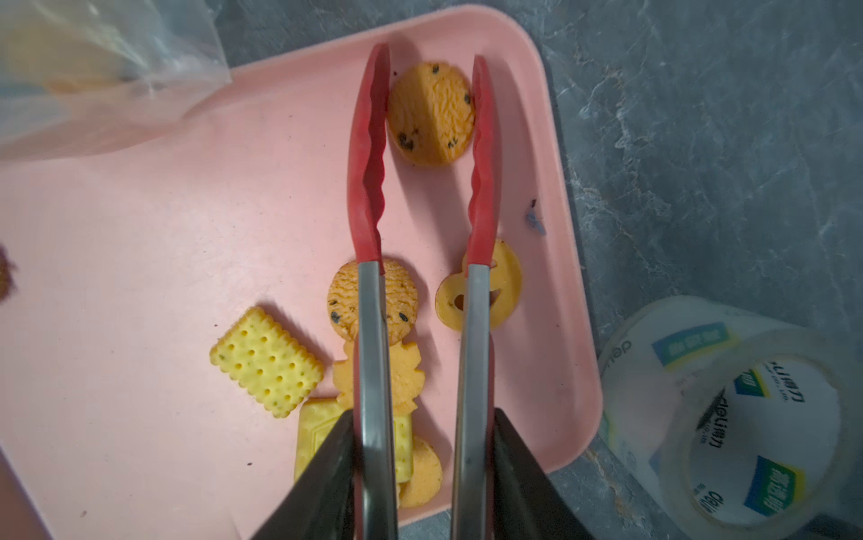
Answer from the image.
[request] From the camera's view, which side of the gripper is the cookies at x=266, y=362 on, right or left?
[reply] Left
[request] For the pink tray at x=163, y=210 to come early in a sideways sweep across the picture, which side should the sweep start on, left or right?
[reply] Left
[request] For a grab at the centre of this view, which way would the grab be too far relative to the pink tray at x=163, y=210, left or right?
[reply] Right
